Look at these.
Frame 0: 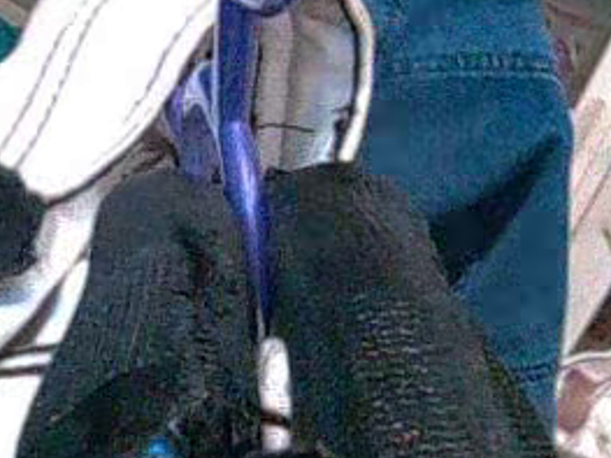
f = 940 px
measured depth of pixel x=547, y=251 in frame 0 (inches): 15.5
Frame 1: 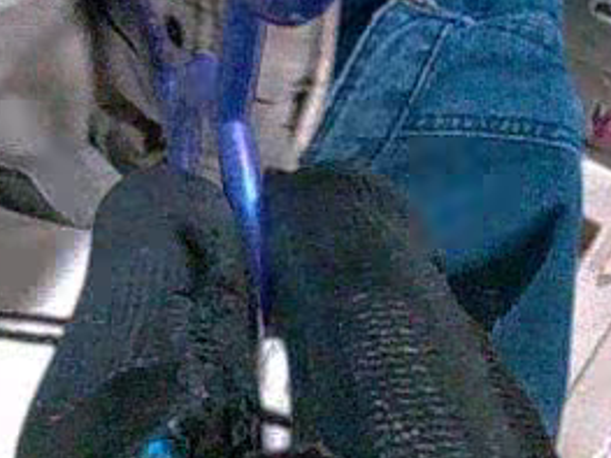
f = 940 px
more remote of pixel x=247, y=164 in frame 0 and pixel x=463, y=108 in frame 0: pixel x=463, y=108 in frame 0
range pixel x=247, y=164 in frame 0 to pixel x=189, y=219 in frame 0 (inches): 0.7
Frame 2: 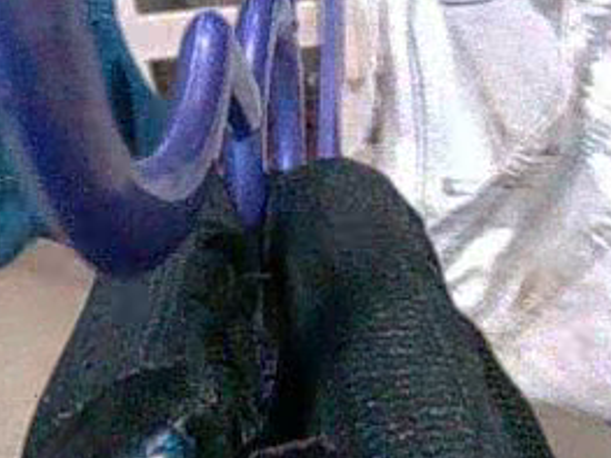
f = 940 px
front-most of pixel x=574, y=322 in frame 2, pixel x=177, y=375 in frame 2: pixel x=177, y=375 in frame 2
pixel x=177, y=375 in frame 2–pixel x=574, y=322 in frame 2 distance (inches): 19.4
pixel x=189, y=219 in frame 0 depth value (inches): 3.2
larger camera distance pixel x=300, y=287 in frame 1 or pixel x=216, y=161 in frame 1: pixel x=216, y=161 in frame 1
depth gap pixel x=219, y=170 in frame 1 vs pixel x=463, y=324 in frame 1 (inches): 0.9
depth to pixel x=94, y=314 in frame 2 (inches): 2.9
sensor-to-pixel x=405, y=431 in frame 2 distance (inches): 2.5
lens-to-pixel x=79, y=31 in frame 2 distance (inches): 2.3
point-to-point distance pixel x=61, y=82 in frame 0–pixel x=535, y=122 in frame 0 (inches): 10.3
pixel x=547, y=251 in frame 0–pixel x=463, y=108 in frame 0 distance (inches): 2.7
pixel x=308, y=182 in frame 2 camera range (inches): 3.4
